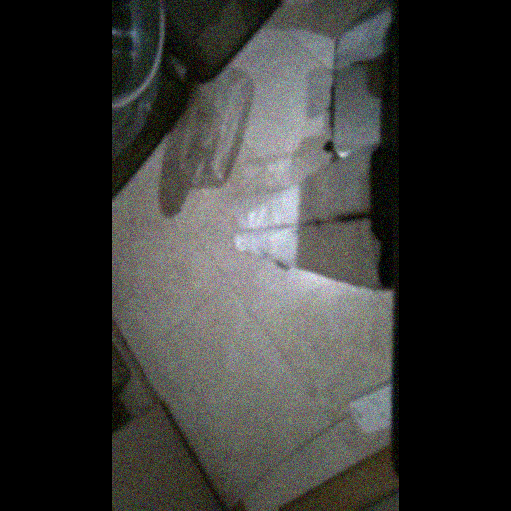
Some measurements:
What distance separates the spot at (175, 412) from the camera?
The depth is 0.90 meters.
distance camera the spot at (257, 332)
Its depth is about 0.83 meters.
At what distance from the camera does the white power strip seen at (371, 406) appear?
I'd say 0.71 meters.
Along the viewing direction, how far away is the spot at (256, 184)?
Around 0.85 meters.
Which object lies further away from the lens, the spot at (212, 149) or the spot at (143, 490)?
I think the spot at (212, 149).
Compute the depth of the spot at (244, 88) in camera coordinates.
About 0.87 meters.
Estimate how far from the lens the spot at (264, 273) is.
About 0.83 meters from the camera.
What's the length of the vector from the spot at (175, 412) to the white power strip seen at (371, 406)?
About 0.65 meters apart.
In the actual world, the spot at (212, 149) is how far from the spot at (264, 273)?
0.47 meters or so.
